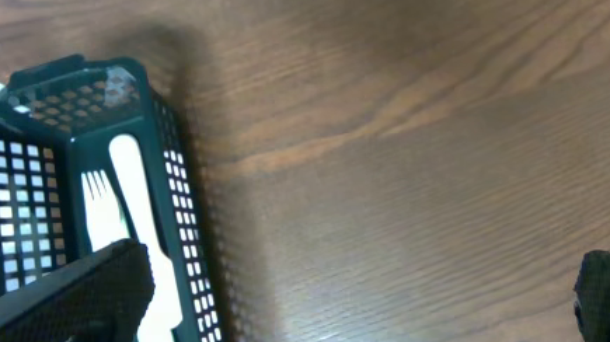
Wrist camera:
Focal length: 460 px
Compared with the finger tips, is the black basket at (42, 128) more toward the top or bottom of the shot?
Top
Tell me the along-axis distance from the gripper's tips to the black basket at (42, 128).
24.5 centimetres
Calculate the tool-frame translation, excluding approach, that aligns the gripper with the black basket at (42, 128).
Left 25.2 centimetres, down 8.6 centimetres
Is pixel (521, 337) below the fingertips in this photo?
Yes
